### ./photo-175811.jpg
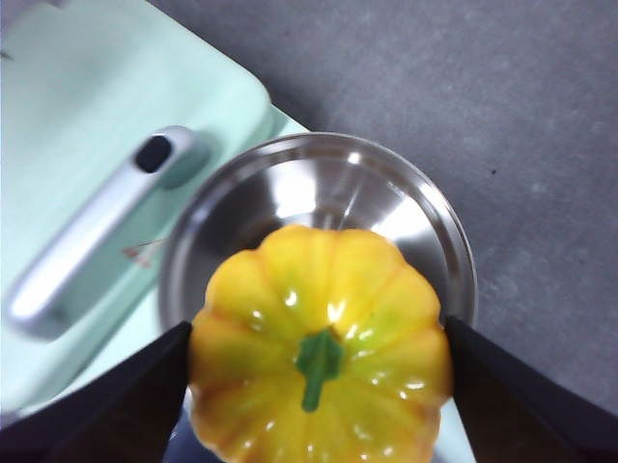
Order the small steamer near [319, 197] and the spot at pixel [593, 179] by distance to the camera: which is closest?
The small steamer near [319, 197]
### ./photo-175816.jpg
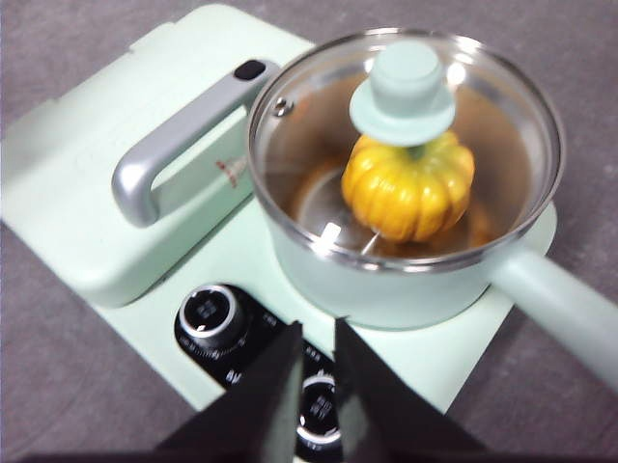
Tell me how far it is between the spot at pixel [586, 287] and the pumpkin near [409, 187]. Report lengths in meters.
0.10 m
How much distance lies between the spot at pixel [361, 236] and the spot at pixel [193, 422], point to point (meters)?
0.22 m
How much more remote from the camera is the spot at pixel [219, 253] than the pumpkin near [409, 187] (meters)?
0.04 m
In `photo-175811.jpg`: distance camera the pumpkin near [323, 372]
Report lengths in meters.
0.11 m
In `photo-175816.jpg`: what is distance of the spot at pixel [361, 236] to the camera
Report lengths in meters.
0.29 m
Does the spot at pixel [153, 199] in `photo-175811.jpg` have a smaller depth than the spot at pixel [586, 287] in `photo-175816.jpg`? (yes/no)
No
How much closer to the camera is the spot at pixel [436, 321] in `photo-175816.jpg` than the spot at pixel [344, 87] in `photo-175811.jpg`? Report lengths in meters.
0.14 m
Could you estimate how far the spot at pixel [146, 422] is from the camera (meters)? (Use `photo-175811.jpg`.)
0.09 m
